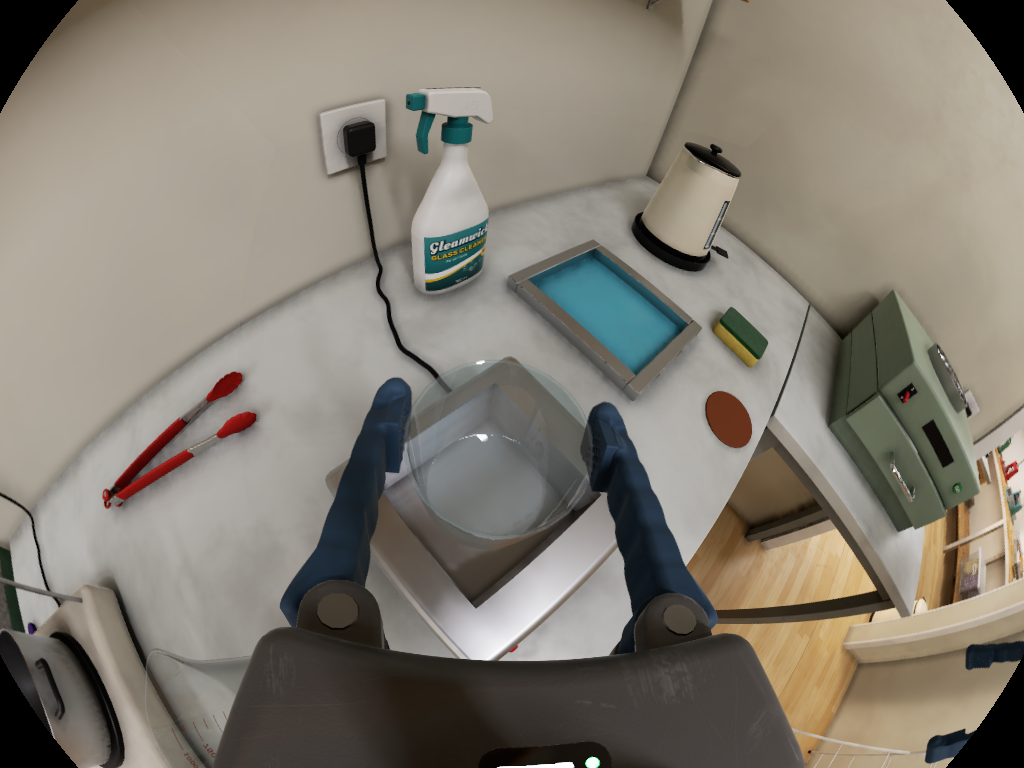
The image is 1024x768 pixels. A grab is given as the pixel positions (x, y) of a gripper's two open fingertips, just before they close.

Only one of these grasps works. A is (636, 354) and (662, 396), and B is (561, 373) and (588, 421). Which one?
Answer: A

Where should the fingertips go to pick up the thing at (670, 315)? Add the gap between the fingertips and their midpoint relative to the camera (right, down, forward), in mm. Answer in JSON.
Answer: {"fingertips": [[594, 382], [601, 339]], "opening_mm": 73, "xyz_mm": [110, -30, 435]}

